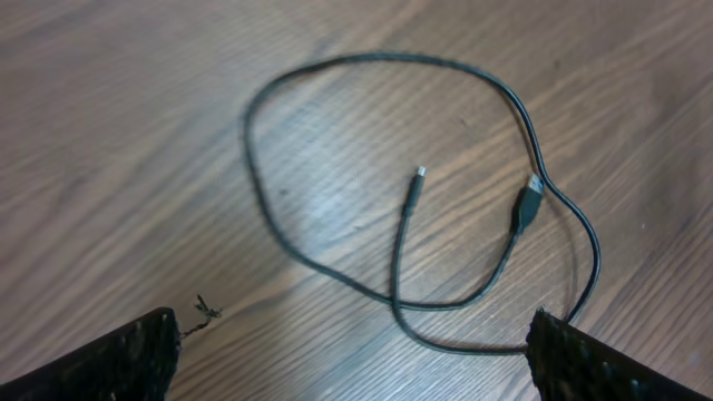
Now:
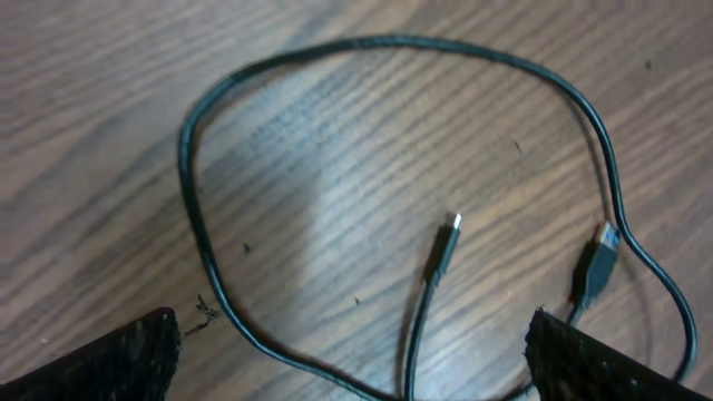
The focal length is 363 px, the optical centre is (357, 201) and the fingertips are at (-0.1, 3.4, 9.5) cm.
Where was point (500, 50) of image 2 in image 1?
[448, 59]
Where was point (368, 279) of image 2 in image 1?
[363, 213]
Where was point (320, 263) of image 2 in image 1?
[331, 202]
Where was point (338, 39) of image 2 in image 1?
[338, 57]
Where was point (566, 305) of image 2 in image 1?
[508, 235]
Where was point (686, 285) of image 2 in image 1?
[601, 220]
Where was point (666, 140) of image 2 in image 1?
[575, 116]
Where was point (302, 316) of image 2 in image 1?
[319, 238]
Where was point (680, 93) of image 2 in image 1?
[583, 82]
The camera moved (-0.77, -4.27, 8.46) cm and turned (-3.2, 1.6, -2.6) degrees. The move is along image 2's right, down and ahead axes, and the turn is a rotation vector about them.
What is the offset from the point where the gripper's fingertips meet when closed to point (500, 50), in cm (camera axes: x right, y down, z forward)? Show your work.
In image 1: (448, 59)
Lens distortion: small
With the camera's turn undone = (448, 59) rotated by (3.2, -1.6, 2.6) degrees = (446, 40)
Disparity in x = 446 - 500 = -54 px
Pixels from centre = 446 - 357 = 89 px
Depth = (focal length * move right - pixels from centre * move ahead) / disparity = (363 * (-0.77) - 89 * 8.46) / (-54) = (-279.51 - 752.94) / (-54) = -1032.45 / (-54) = 19.1 cm
Right of the camera = (x - centre x) * depth / focal length = (500 - 357) * 19.1 / 363 = 7.5 cm
Down from the camera = (y - centre y) * depth / focal length = (50 - 201) * 19.1 / 363 = -7.9 cm
Offset = (right, down, depth) - fingertips = (7.5, -7.9, 19.1) - (-0.1, 3.4, 9.5) = (7.6, -11.3, 9.6) cm
Between the fingers? no
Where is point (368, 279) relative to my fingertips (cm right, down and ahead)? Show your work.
In image 1: (363, 213)
Lens distortion: small
With the camera's turn undone = (363, 213) rotated by (3.2, -1.6, 2.6) degrees = (353, 193)
Disparity in y = 193 - 279 = -86 px
Pixels from centre = 193 - 201 = -8 px
Depth = (focal length * move down - pixels from centre * move ahead) / disparity = (363 * (-4.27) - (-8) * 8.46) / (-86) = (-1550.01 - (-67.68)) / (-86) = -1482.33 / (-86) = 17.2 cm
Right of the camera = (x - centre x) * depth / focal length = (368 - 357) * 17.2 / 363 = 0.5 cm
Down from the camera = (y - centre y) * depth / focal length = (279 - 201) * 17.2 / 363 = 3.7 cm
Offset = (right, down, depth) - fingertips = (0.5, 3.7, 17.2) - (-0.1, 3.4, 9.5) = (0.6, 0.3, 7.7) cm
Between the fingers? no
